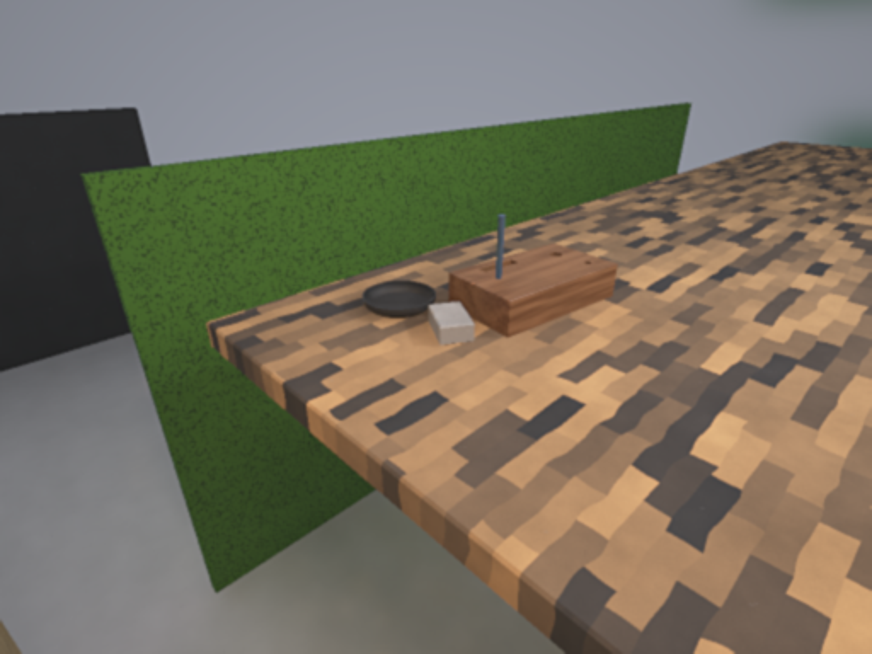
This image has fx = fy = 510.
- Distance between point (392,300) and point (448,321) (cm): 10 cm
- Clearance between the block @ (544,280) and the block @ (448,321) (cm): 1 cm
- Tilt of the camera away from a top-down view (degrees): 63 degrees
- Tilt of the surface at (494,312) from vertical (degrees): 0 degrees
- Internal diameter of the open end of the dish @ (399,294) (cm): 7 cm
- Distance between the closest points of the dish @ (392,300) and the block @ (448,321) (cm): 1 cm
